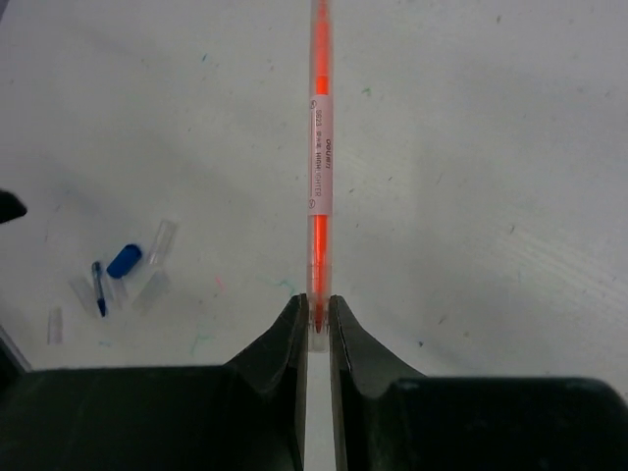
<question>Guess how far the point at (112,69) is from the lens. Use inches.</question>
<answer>That's 15.1 in.</answer>
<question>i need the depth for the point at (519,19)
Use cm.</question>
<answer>Around 22.8 cm.</answer>
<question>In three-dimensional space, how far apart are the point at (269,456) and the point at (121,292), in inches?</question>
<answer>About 13.3 in, straight-line.</answer>
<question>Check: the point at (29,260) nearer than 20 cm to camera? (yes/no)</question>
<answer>No.</answer>
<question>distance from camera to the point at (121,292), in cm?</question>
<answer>Its depth is about 34.4 cm.</answer>
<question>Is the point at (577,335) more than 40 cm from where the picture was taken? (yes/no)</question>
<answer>No.</answer>
